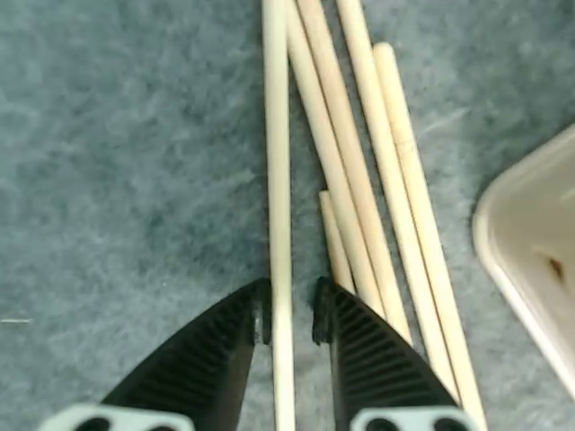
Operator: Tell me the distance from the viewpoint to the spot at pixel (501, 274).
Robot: Relative to the camera, the spot at pixel (501, 274) sits at a depth of 11.8 cm.
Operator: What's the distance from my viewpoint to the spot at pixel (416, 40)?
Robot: In this image, the depth of the spot at pixel (416, 40) is roughly 10.9 cm.
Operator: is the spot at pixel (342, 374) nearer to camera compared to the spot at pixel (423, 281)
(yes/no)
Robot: Yes
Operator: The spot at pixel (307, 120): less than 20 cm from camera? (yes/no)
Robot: Yes
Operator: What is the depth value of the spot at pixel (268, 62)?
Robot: The distance between the camera and the spot at pixel (268, 62) comes out to 10.5 cm.
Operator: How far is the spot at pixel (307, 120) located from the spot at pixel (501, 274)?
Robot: Measured point to point, the spot at pixel (307, 120) and the spot at pixel (501, 274) are 7.1 cm apart.
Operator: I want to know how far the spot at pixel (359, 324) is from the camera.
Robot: The z-distance from the camera to the spot at pixel (359, 324) is 10.2 cm.
